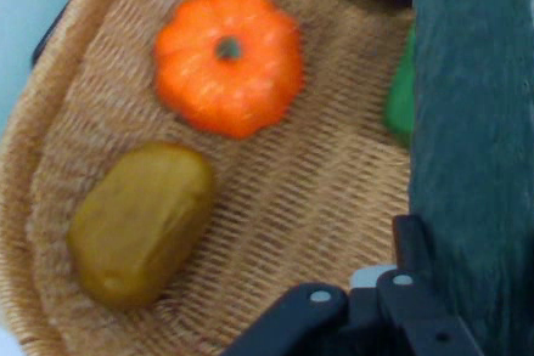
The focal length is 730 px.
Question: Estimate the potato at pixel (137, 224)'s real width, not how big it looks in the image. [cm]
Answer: 6.2 centimeters

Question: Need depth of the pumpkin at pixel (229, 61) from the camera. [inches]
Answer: 15.2 inches

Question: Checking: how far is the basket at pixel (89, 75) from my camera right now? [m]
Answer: 0.408 meters

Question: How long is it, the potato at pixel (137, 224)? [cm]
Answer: 9.1 centimeters

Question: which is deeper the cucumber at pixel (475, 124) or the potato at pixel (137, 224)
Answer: the potato

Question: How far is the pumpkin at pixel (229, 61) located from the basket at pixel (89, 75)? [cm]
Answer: 8.3 centimeters

